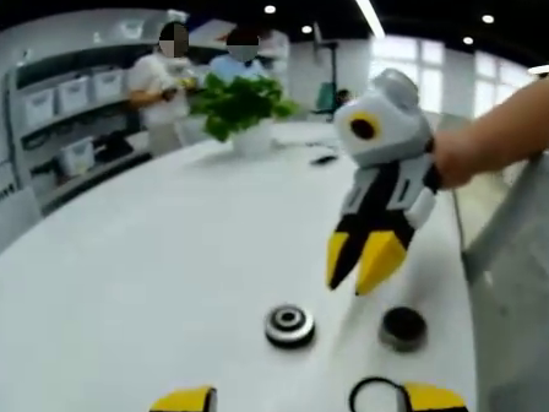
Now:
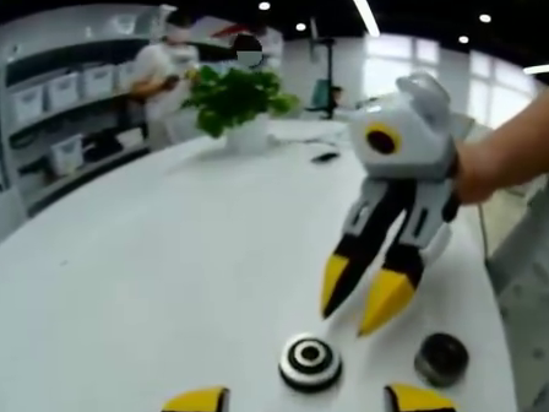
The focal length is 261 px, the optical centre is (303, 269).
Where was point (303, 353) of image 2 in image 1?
[283, 317]
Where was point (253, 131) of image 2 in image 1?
[257, 136]
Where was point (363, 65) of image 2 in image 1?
[368, 67]
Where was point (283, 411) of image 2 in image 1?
[266, 364]
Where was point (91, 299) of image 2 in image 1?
[110, 283]
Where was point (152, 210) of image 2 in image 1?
[164, 208]
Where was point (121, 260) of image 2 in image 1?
[137, 251]
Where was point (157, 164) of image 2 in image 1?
[167, 166]
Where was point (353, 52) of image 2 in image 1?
[358, 54]
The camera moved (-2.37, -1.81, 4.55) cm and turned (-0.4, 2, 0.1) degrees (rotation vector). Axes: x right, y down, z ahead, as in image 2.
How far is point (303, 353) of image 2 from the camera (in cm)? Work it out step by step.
Same point in image 1: (283, 317)
Lens distortion: small
Without the rotation = (283, 317) rotated by (0.4, -2, -0.1) degrees = (274, 315)
Shift in y = 315 − 353 = -38 px
Pixels from centre = 315 − 269 = 46 px
Depth = (focal length × move down − pixels from centre × move ahead) ÷ shift = (261 × (-1.81) − 46 × 4.55) ÷ (-38) = (-472.41 − 209.3) ÷ (-38) = -681.71 ÷ (-38) = 17.9 cm
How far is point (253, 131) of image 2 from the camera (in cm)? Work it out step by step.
Same point in image 1: (257, 136)
Lens distortion: too large to triangulate
Estimated depth ≈ 70.4 cm
